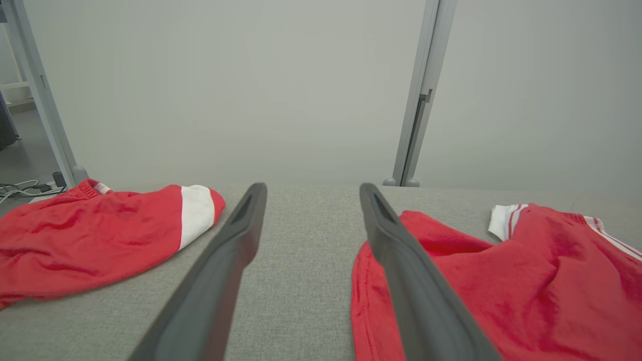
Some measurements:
Estimate the distance from the camera to the spot at pixel (444, 247). 253 millimetres
distance camera the spot at pixel (252, 224) 82 millimetres
Which one is less deep in the scene, the spot at pixel (536, 31) or the spot at pixel (579, 201)? The spot at pixel (579, 201)
Depth to the spot at pixel (333, 243), please. 286 millimetres
What's the depth of the spot at pixel (223, 79) in this frame? 620 millimetres
Estimate the distance that separates the spot at pixel (579, 201) and the spot at pixel (333, 243). 473 millimetres
Depth estimate for the spot at pixel (165, 144), please. 695 millimetres
